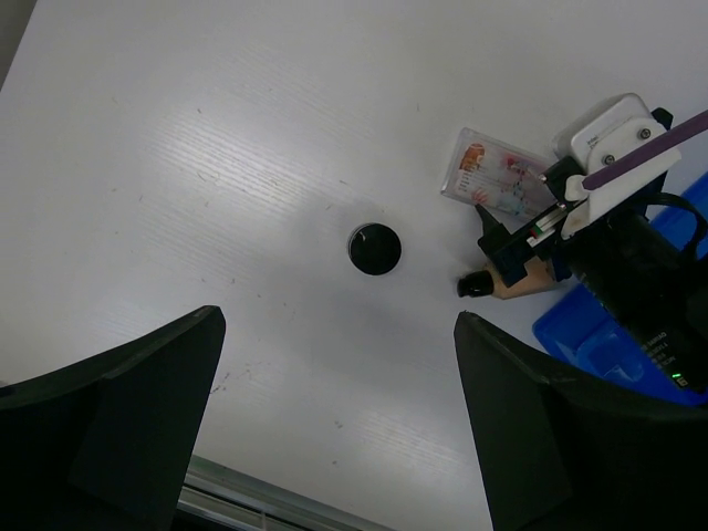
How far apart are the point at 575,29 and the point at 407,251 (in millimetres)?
259

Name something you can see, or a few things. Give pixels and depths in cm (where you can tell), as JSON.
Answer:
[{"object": "black pot", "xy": [375, 249], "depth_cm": 37.7}, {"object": "tan tube", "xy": [520, 283]}]

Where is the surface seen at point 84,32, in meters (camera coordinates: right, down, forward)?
(-0.226, -0.199, 0.360)

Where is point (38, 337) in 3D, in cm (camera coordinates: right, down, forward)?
(-28.6, 6.2, 38.9)

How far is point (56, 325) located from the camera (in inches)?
15.32

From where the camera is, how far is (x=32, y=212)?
1.229ft

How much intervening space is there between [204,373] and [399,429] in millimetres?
341

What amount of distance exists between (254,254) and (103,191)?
142 millimetres

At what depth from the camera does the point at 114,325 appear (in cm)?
39.4

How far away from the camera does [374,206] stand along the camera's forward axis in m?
0.403

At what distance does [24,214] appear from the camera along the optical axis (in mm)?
374

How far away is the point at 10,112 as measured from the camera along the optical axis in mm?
363

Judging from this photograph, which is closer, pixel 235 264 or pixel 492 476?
pixel 492 476

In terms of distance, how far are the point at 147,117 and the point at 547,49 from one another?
0.366 m

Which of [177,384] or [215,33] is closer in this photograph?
[177,384]

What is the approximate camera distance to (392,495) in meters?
0.445

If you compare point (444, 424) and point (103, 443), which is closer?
point (103, 443)

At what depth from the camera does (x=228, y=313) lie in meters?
0.403
